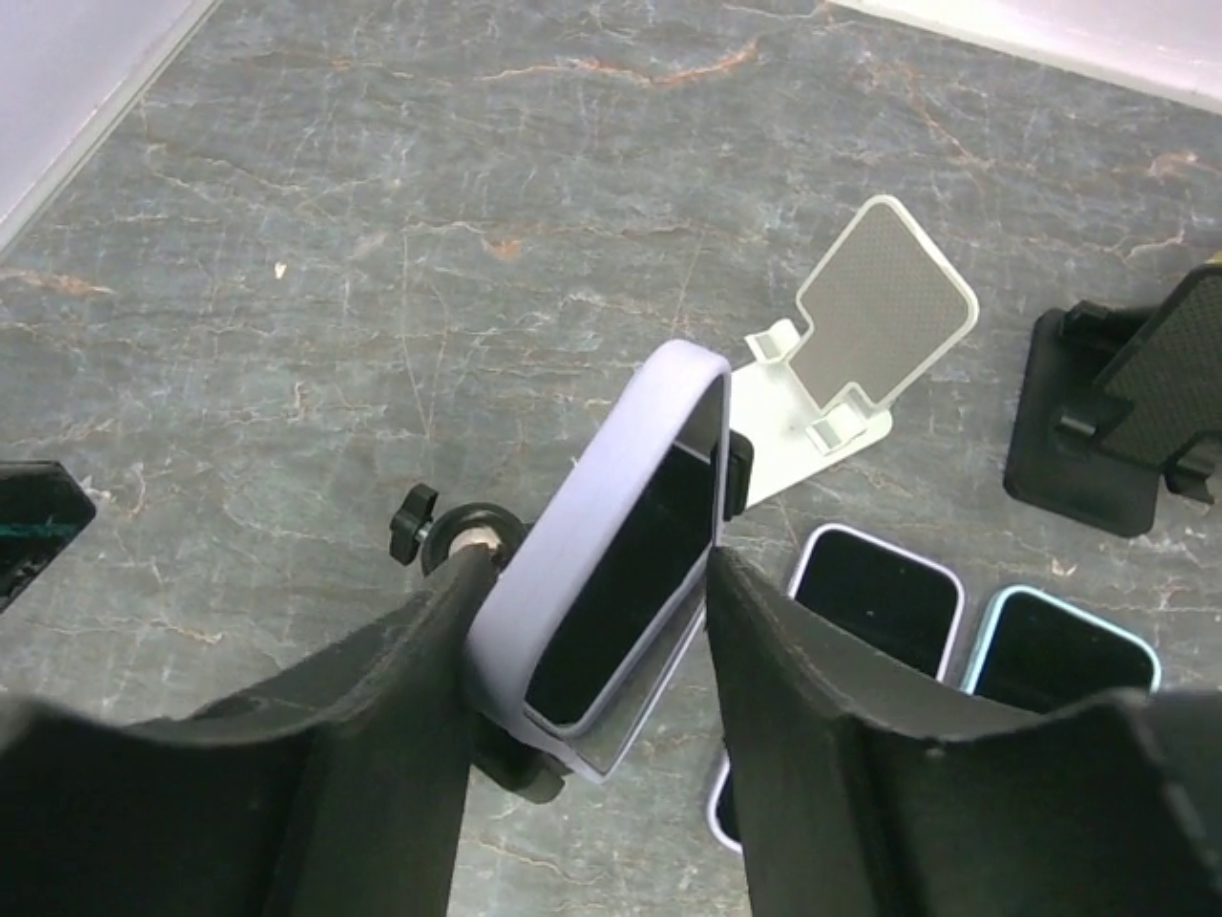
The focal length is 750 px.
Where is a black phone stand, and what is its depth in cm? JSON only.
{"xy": [1121, 386], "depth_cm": 31.0}
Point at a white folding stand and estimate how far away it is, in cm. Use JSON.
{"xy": [884, 304], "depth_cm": 29.7}
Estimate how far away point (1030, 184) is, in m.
0.441
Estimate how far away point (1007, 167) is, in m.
0.446
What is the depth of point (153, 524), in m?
0.362
